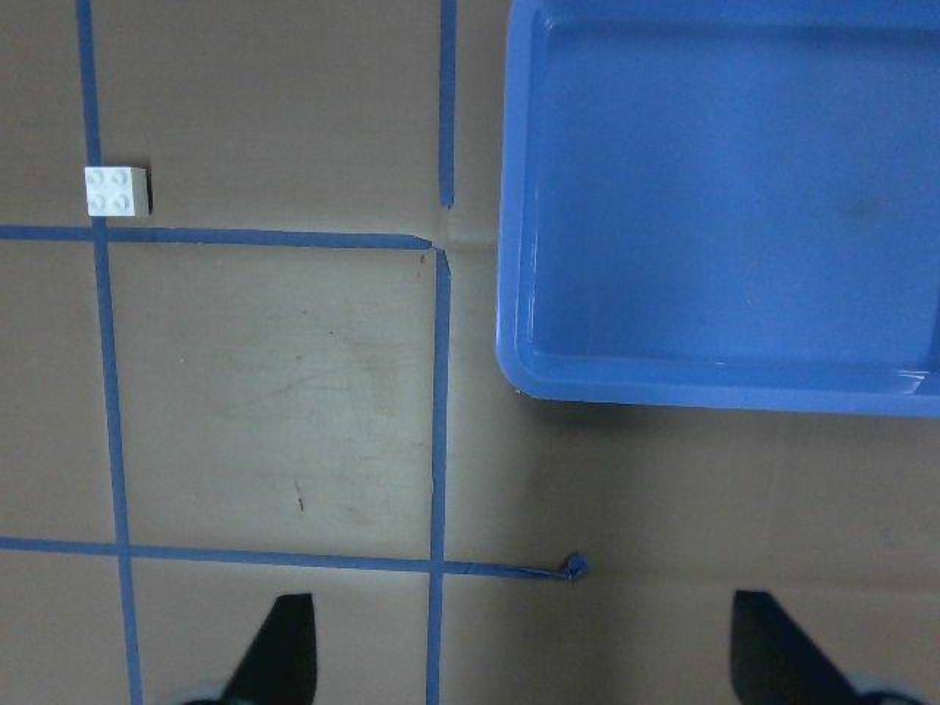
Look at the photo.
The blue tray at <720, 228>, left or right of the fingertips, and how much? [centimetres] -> right 15.0
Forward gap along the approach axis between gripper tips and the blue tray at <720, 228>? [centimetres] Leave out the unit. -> 31.1
